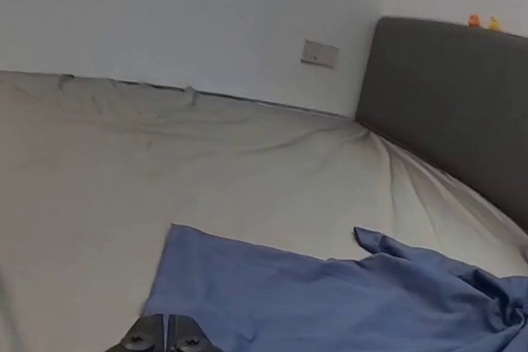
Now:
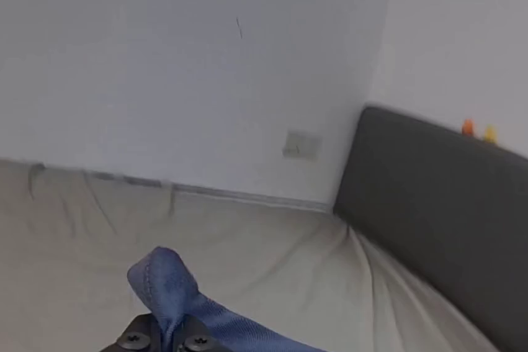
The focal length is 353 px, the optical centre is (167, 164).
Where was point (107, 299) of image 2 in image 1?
[129, 149]
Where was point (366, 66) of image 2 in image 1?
out of view
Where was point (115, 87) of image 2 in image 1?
out of view
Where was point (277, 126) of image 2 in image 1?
[293, 35]
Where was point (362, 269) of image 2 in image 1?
[381, 157]
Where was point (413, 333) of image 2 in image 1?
[435, 204]
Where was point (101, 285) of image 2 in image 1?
[124, 141]
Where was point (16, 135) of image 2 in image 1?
[47, 49]
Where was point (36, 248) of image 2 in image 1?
[65, 119]
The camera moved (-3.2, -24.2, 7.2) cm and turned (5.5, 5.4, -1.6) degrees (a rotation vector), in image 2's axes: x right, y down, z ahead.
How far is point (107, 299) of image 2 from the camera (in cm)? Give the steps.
Match in image 1: (129, 149)
Lens distortion: too large to triangulate
Estimated depth ≈ 68.8 cm
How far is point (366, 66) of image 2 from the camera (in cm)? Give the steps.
Match in image 1: out of view, so can't triangulate
Estimated depth ≈ 134.8 cm
